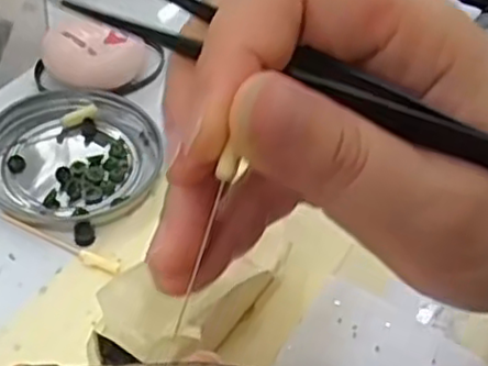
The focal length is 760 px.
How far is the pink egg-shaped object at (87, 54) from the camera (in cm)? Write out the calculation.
Opposite edges: (41, 43), (146, 72)
Physical span ~ 5.3 cm
Apparent span = sqrt((146 - 41)**2 + (72 - 43)**2) = 109 px
Distance from the camera = focal length * physical span / apparent span = 760 * 5.3 / 109 = 37.0 cm
